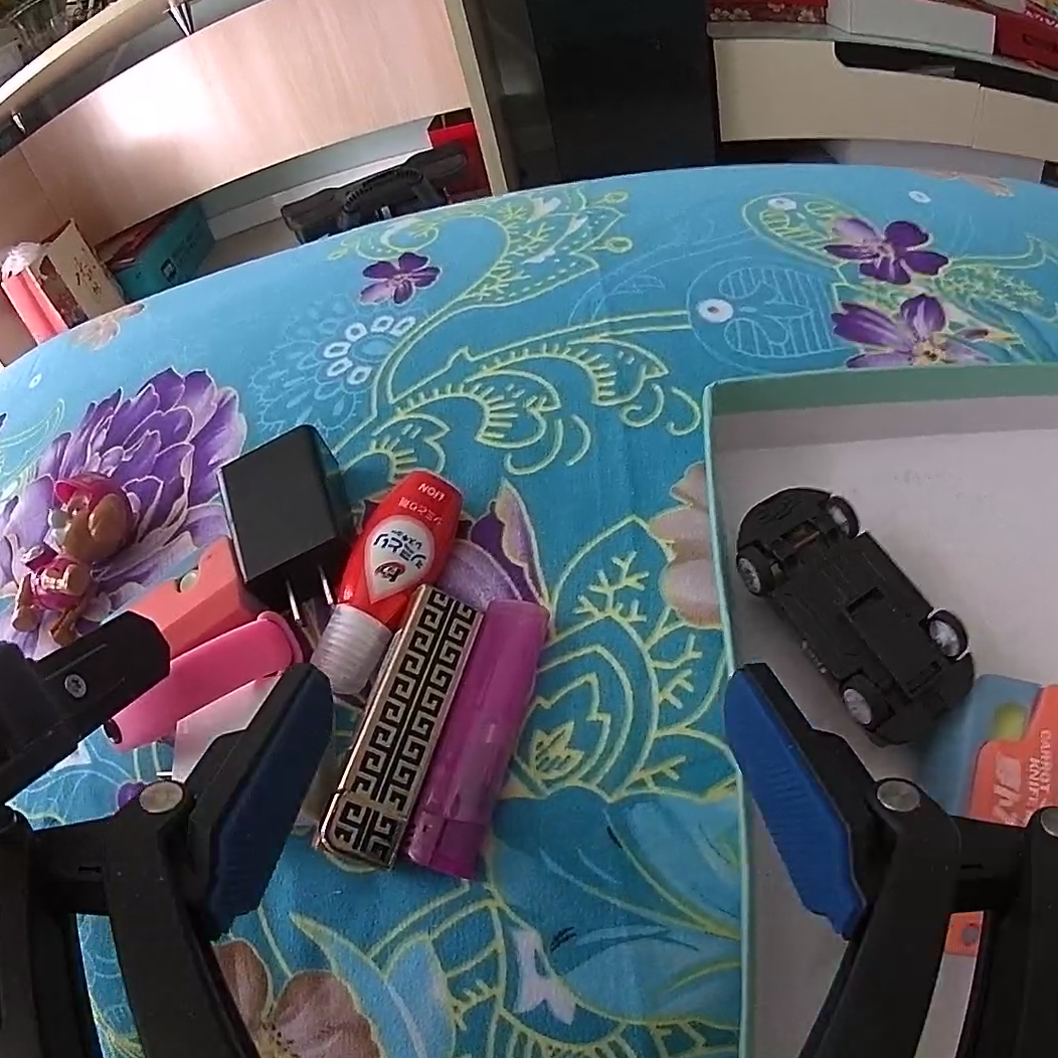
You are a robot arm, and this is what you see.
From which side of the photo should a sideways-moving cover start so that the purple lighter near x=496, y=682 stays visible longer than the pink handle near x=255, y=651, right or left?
left
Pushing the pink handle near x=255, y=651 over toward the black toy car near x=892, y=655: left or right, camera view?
right
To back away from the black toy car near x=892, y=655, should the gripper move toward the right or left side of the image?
left
